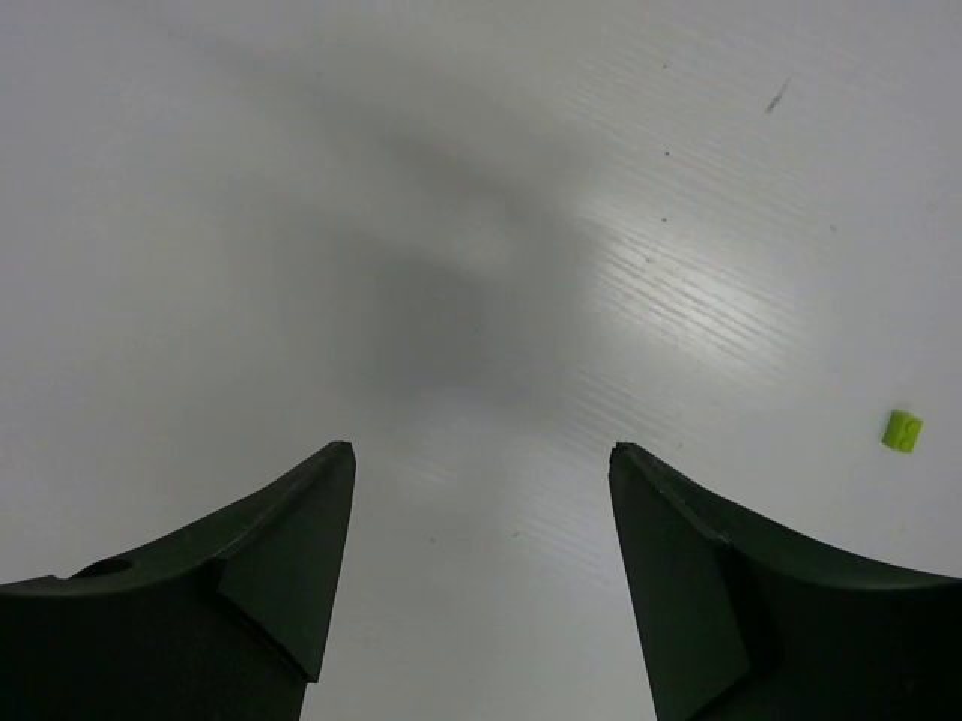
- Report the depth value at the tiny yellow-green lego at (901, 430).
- Approx. 25.9cm.
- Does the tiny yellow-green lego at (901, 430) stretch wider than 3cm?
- Nope.
